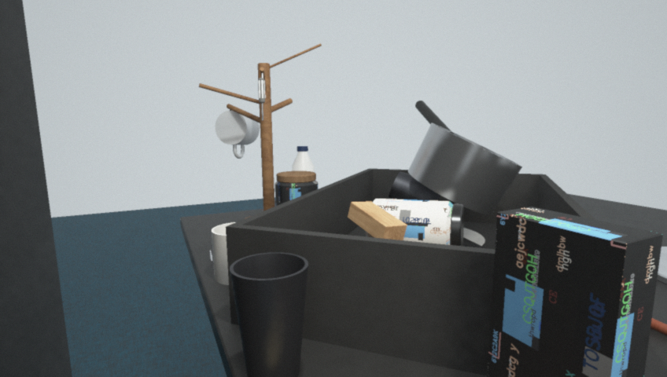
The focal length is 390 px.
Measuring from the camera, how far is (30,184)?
773mm

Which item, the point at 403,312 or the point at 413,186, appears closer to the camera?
the point at 403,312

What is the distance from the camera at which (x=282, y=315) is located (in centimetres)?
33.8

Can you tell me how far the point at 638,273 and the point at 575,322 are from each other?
4.7 centimetres

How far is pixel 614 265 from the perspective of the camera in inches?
8.92

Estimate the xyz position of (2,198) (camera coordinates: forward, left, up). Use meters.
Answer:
(0.627, 0.527, -0.016)

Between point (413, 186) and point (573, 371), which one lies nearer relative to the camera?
point (573, 371)

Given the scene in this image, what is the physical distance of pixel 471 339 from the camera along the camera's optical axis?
14.56 inches

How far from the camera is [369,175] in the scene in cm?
96.0

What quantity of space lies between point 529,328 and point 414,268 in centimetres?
11.8

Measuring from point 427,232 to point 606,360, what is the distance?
337mm

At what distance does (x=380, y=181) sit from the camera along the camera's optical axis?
0.984 metres

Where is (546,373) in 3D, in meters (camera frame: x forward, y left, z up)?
(0.272, -0.147, -0.128)

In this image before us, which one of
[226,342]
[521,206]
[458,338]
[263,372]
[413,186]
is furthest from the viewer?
[521,206]

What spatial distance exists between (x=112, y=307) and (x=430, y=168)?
2172 millimetres

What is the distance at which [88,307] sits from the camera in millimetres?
2181

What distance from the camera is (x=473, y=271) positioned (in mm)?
359
